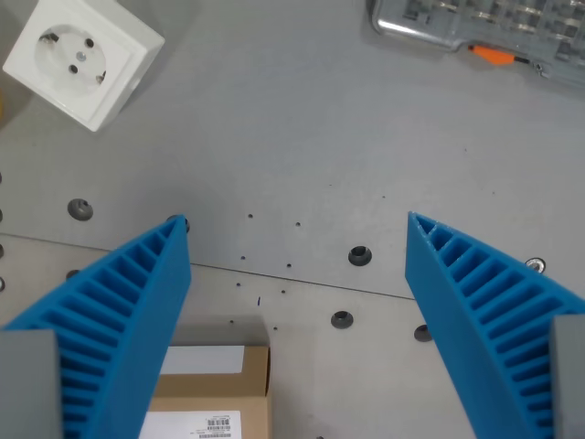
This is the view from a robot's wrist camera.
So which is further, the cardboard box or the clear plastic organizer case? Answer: cardboard box
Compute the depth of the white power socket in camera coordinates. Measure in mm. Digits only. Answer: 329
